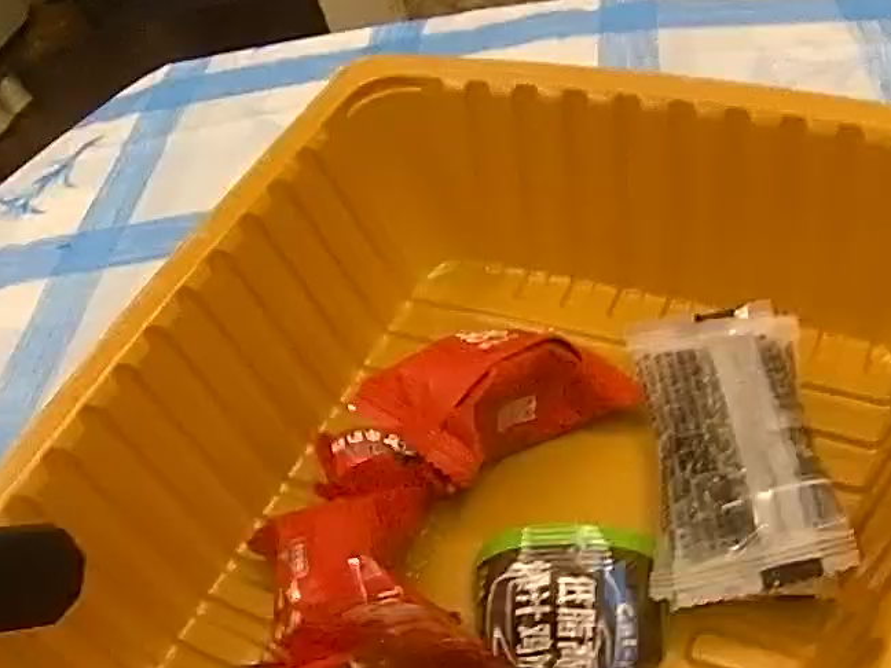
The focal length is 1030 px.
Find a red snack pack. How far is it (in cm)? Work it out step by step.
Location: (475, 396)
Edges: (466, 334), (520, 449)
Span in pixels = √((520 − 466)² + (449 − 334)²) = 127 px
Actual span ≈ 3.4 cm
Depth = focal length × actual span ÷ span in pixels = 1030 × 3.4 ÷ 127 = 27.6 cm
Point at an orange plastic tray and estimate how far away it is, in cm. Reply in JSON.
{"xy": [429, 198], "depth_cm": 33.1}
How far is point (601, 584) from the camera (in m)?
0.23
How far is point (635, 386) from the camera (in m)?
0.28
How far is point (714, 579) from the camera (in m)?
0.23
